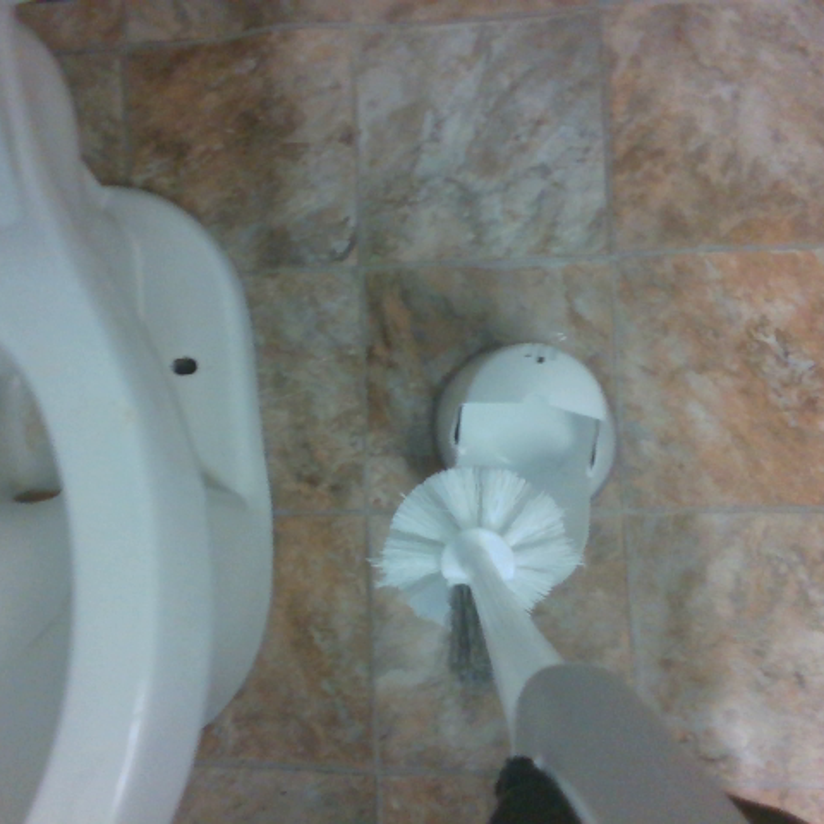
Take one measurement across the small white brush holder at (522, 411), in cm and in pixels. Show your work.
Physical size ≈ 13.9 cm
Edges: (455, 377), (608, 474)
Apparent size = √((608 − 455)² + (474 − 377)²) = 181 px
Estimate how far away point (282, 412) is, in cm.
85.3
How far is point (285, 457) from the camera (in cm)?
84.9
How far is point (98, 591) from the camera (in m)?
0.468
